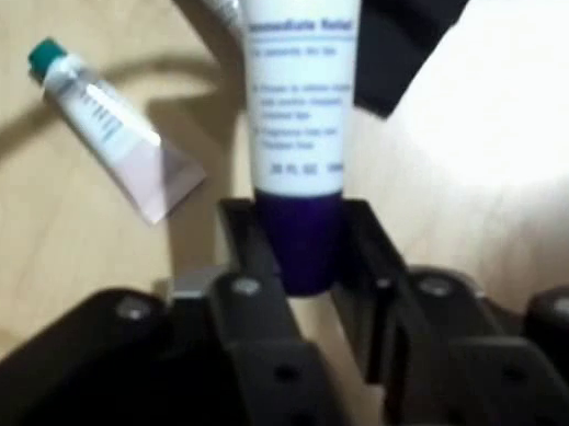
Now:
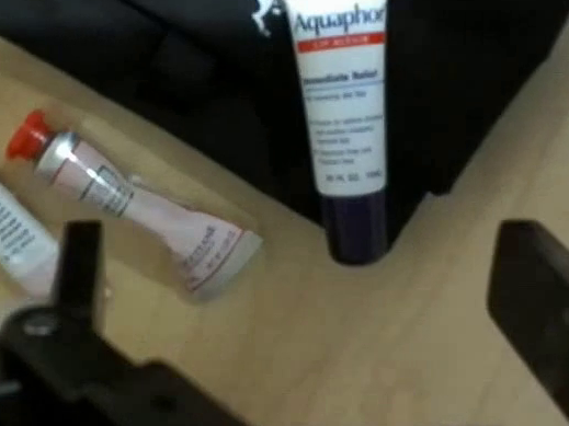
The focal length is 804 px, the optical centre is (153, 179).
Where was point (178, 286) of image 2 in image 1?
hidden
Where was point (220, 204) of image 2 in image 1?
hidden
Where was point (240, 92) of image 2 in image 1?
out of view
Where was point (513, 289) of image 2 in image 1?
on the gripper
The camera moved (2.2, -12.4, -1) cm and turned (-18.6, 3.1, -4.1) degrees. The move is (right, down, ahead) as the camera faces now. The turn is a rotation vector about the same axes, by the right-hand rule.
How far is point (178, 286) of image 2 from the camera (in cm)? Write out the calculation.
Same point in image 1: hidden, so can't triangulate
Estimated depth ≈ 26.2 cm
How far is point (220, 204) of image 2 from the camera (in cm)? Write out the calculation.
Same point in image 1: hidden, so can't triangulate
Estimated depth ≈ 25.4 cm
